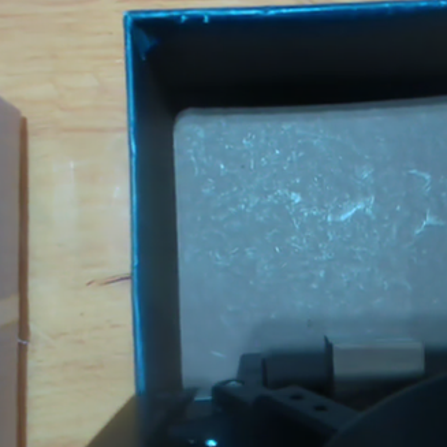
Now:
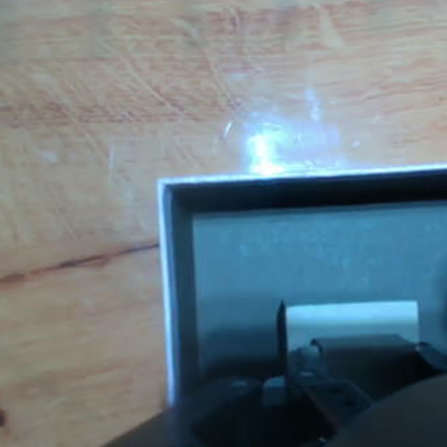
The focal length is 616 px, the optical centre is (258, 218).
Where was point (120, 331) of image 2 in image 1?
out of view
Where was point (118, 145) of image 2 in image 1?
out of view
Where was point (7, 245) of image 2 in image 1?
out of view
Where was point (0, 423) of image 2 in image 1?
out of view
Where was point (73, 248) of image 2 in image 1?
out of view
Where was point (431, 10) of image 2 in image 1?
out of view
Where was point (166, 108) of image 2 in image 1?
out of view
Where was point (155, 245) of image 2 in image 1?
out of view
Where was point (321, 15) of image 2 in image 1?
out of view
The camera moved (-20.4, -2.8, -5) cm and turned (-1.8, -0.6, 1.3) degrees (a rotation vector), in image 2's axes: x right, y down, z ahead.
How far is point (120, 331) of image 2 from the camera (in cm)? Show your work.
Same point in image 1: out of view, so can't triangulate
Estimated depth ~ 29.0 cm
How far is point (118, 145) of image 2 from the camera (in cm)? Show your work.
Same point in image 1: out of view, so can't triangulate
Estimated depth ~ 29.5 cm
